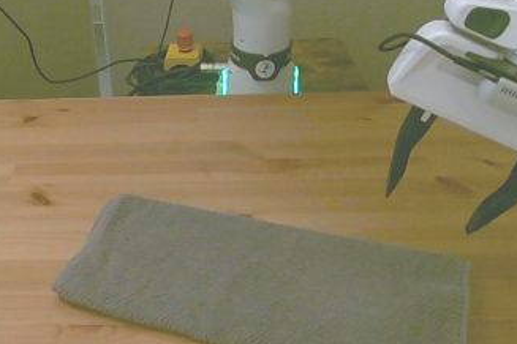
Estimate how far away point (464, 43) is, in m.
0.521
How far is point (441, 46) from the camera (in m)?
0.534
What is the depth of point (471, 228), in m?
0.598
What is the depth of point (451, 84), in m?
0.546
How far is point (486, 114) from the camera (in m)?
0.546
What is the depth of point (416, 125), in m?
0.576
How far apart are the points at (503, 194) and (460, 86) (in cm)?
11.7
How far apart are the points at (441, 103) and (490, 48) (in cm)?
6.3
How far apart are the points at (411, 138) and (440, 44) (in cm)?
9.3
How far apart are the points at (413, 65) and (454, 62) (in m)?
0.034
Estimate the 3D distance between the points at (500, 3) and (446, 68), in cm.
6.6
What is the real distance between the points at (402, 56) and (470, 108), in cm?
7.5
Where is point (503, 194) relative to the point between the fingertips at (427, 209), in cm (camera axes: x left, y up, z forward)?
-5.4, 1.7, -3.9
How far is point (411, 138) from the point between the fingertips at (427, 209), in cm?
8.3
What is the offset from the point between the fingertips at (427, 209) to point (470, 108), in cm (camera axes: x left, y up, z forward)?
-1.0, 9.6, -6.7
